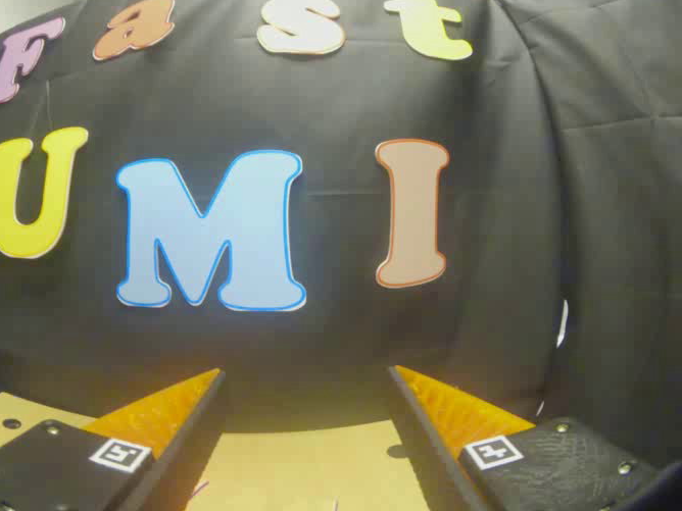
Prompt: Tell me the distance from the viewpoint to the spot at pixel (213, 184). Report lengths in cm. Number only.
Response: 53.4

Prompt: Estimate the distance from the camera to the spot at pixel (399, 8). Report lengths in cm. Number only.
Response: 62.2

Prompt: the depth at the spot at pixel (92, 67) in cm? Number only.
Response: 44.5

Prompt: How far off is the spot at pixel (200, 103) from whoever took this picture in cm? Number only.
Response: 52.2

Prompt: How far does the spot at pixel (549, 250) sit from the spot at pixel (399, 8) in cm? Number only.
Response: 78.8

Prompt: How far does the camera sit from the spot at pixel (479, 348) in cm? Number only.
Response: 66.3

